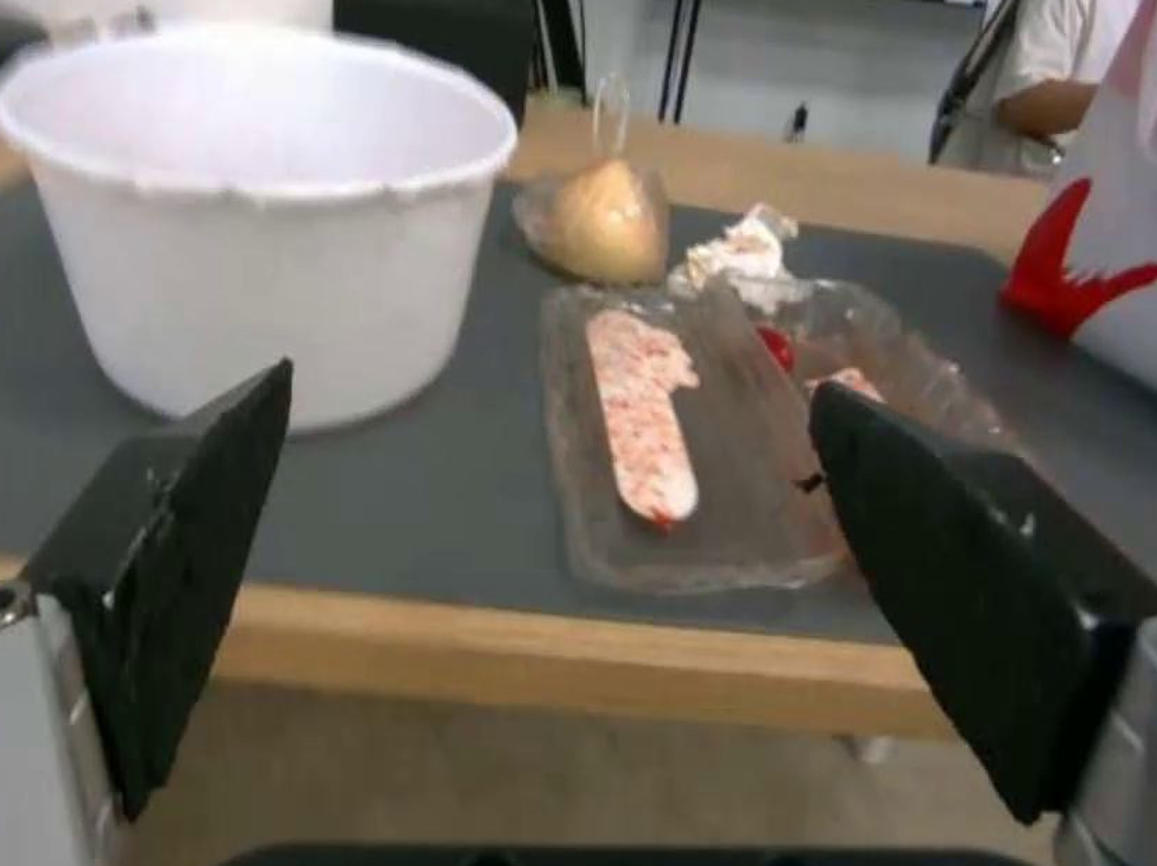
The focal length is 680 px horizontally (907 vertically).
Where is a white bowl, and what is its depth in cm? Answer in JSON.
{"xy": [267, 194], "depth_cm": 22.8}
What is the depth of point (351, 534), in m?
0.26
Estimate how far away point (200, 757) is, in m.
1.04
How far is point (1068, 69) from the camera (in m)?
1.76
